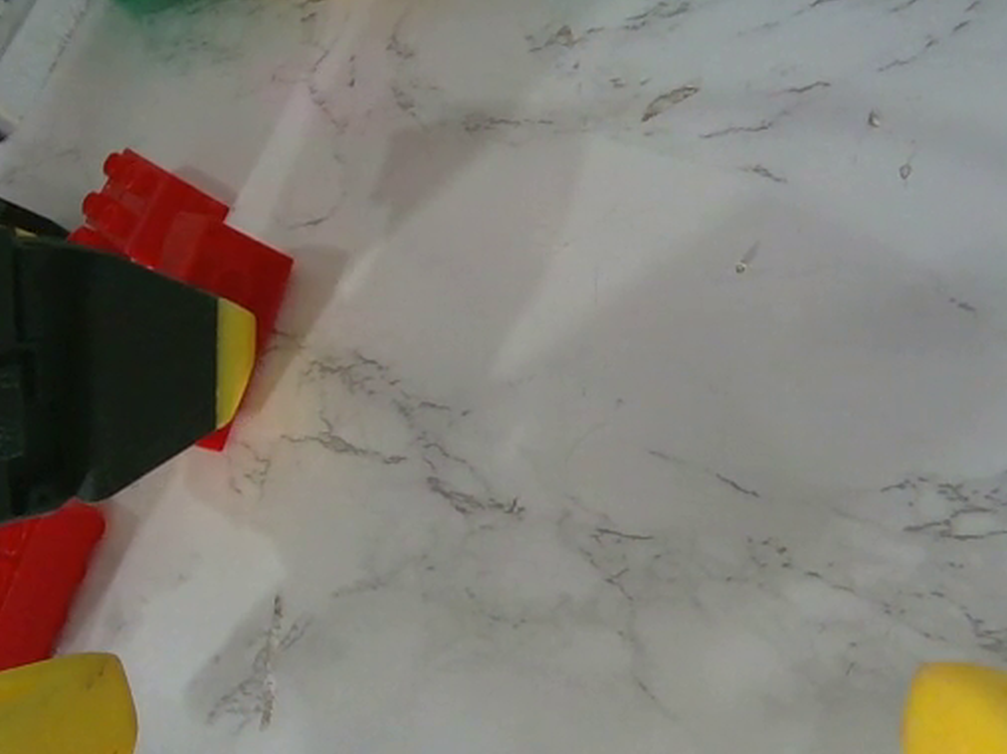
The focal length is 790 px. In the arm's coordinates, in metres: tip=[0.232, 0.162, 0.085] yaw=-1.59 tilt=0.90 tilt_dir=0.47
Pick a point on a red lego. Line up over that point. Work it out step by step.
Red lego: pixel (6, 611)
Spot straight below the gripper: (710, 690)
Error right in the image ≈ -0.215 m
Error up in the image ≈ 0.019 m
Image right, in the arm's axes = (cos(yaw), sin(yaw)) = (cos(-1.59), sin(-1.59)) = (-0.019, -1.000)
Image up, in the arm's axes = (-sin(yaw), cos(yaw)) = (1.000, -0.019)
Move = error right × image right + error up × image up = -0.215 × (-0.019, -1.000) + 0.019 × (1.000, -0.019) = (0.023, 0.215) m
Goal = tip + move = (0.232, 0.162) + (0.023, 0.215) = (0.255, 0.377) m
Length of the move = √(0.023² + 0.215²) = 0.216 m
Lined up to begin with (within 0.02 m)? 0.216 ≥ 0.02, so no
